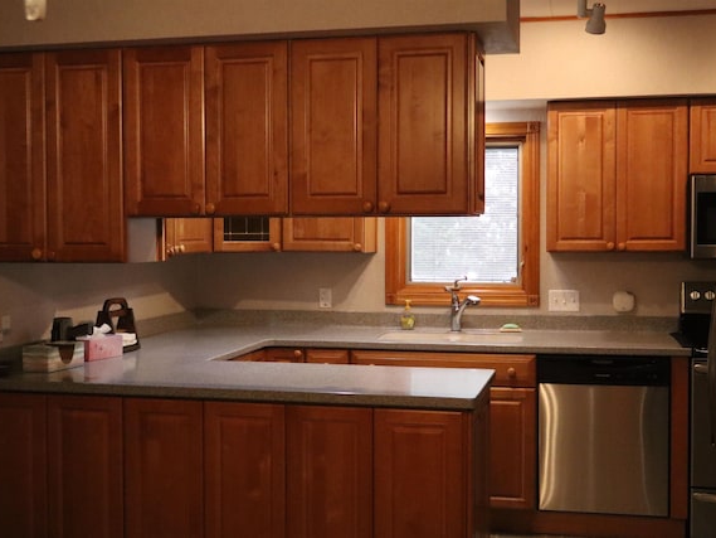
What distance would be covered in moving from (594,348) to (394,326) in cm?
130

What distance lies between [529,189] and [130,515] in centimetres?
286

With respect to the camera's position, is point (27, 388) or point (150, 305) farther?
point (150, 305)

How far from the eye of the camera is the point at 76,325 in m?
4.18

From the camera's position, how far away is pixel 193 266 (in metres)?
5.72

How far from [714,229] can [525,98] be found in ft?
3.77

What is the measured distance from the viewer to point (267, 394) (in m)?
3.38

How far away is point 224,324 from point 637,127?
2.60m

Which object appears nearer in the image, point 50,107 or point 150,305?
point 50,107

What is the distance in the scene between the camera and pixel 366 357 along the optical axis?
4801 millimetres

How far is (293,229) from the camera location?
5.24 metres

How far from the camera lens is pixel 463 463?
3.20 meters

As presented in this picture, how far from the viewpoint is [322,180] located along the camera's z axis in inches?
140

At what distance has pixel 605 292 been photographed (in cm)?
522

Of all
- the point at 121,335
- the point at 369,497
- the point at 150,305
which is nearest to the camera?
the point at 369,497

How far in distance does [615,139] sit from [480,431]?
2.10 m

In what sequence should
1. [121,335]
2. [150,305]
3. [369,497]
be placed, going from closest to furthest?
[369,497], [121,335], [150,305]

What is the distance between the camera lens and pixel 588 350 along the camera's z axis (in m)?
4.54

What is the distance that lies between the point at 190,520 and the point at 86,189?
1351 mm

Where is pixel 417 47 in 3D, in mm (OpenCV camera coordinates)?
(215, -804, 3438)

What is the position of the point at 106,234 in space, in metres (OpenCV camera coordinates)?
(-0.99, -0.13, 3.75)

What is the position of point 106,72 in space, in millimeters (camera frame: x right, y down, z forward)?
(-984, -768, 3712)
